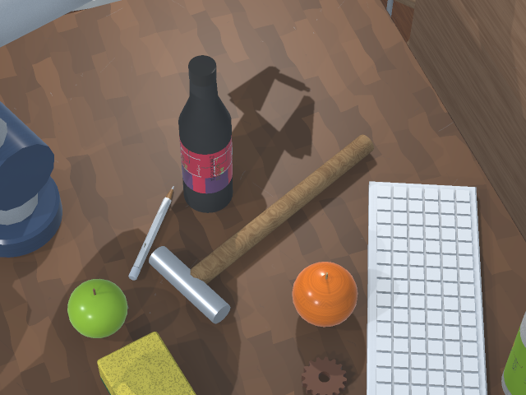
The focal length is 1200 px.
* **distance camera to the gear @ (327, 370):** 132 cm
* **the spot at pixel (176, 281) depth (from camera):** 137 cm
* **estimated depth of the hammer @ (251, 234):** 141 cm
